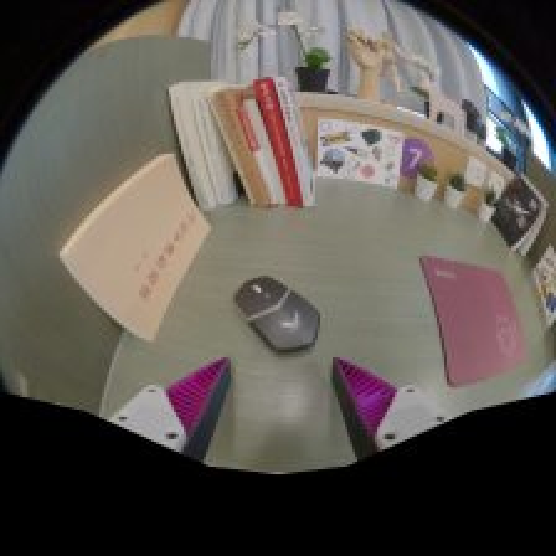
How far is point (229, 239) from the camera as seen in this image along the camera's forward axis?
0.338 m

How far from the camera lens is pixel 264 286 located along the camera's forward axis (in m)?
0.238

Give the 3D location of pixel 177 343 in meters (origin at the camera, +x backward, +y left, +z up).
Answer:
(-0.225, 0.117, -0.077)

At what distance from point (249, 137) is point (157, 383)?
1.203 feet

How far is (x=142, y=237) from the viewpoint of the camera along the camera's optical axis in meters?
0.220

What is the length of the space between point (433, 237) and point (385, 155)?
233 millimetres

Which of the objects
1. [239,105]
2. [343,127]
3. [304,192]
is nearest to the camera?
[239,105]

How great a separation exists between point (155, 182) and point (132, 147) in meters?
0.067

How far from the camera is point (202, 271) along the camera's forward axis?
0.296 metres

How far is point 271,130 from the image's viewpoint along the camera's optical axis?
283 mm

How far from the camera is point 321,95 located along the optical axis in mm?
344

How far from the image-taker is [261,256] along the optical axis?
310mm

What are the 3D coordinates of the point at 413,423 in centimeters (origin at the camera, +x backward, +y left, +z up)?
(-6.2, -5.8, -6.2)

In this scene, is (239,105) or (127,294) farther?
(239,105)

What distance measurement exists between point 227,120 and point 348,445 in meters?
0.444

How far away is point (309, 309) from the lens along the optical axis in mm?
220

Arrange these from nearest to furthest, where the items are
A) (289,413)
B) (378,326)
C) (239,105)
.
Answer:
1. (289,413)
2. (378,326)
3. (239,105)

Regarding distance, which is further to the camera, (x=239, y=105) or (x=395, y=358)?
(x=239, y=105)

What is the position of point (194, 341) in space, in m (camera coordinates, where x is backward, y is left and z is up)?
(-0.228, 0.095, -0.073)

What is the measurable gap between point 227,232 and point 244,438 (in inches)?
11.88

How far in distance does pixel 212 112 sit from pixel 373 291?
36.9 cm

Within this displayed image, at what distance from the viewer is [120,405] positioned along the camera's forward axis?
166 mm

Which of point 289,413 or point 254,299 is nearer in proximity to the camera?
point 289,413
